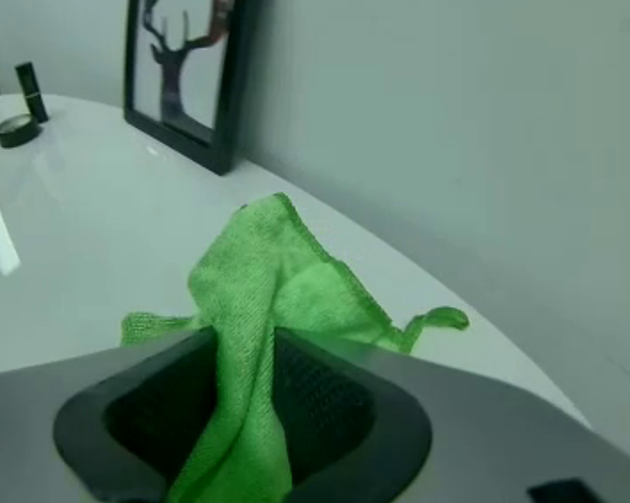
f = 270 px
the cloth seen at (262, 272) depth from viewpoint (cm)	11.9
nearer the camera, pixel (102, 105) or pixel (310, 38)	pixel (310, 38)
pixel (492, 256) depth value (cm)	17.2
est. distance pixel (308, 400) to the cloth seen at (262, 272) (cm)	5.5
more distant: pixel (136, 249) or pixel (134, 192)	pixel (134, 192)
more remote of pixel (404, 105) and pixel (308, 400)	pixel (404, 105)
